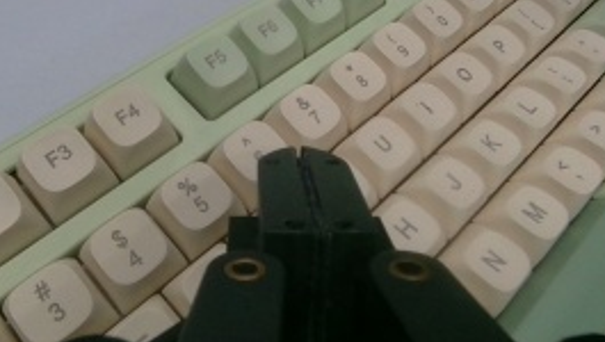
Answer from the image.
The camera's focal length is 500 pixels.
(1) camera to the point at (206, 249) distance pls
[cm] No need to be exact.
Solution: About 11 cm.
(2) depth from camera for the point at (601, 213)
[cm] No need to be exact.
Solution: About 14 cm.
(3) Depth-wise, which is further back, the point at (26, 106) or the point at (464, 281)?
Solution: The point at (26, 106).
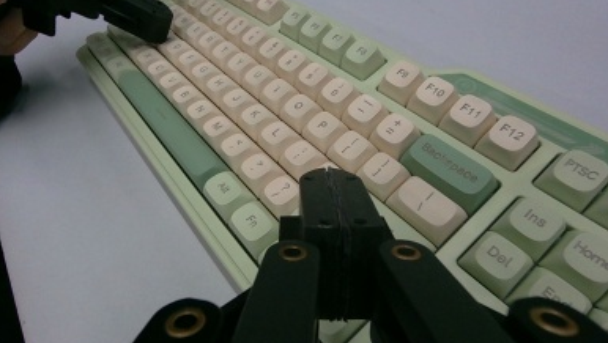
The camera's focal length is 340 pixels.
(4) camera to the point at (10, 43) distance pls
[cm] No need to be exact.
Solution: About 23 cm.
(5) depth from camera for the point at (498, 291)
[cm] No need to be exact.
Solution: About 12 cm.
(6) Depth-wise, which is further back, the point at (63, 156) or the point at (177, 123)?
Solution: The point at (63, 156).
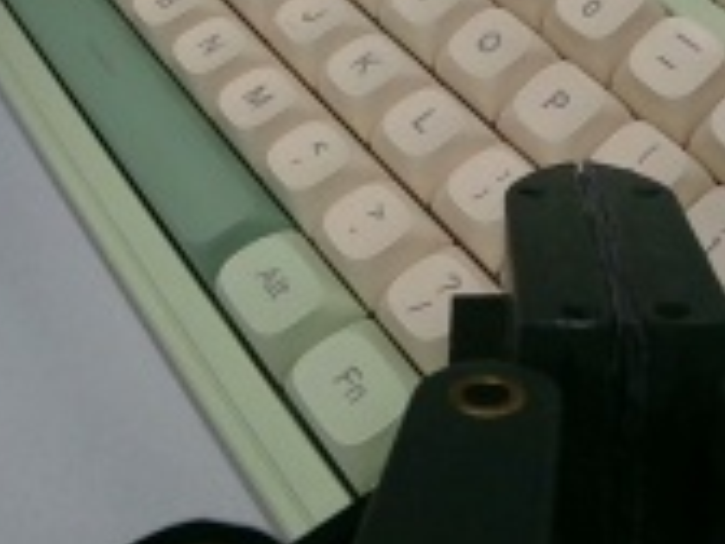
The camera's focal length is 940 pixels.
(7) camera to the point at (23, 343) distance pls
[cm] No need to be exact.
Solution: About 20 cm.
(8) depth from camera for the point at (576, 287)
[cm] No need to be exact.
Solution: About 8 cm.
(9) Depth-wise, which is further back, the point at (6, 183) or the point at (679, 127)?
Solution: The point at (6, 183).
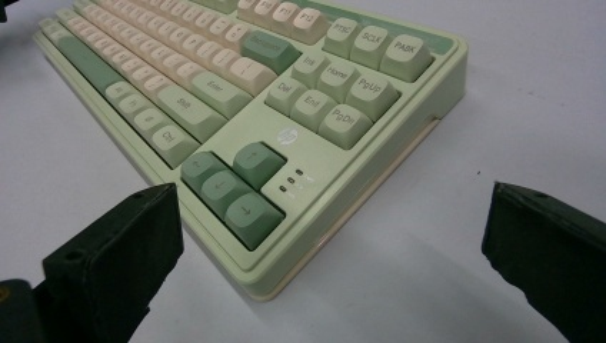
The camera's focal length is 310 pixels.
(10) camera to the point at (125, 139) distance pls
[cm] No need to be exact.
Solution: About 17 cm.
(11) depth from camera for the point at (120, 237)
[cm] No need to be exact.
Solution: About 6 cm.
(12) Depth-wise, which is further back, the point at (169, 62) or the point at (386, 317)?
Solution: The point at (169, 62).
